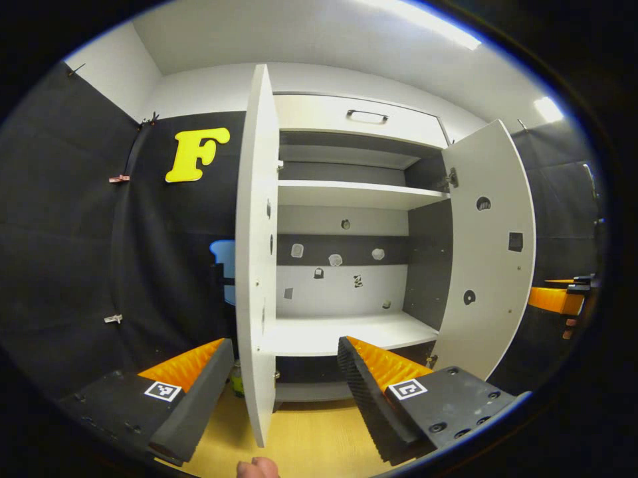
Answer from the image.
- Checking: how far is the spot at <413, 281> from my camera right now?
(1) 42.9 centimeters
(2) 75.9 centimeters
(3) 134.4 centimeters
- (2)
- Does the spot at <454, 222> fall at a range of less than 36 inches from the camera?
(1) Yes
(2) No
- (1)
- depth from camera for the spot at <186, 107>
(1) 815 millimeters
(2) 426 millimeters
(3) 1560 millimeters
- (1)
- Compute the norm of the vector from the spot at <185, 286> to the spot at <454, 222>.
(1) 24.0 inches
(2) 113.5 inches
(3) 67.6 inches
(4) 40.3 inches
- (4)
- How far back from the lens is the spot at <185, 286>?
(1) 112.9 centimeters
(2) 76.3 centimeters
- (2)
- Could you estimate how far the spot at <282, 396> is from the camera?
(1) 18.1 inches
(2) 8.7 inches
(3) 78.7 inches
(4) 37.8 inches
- (1)
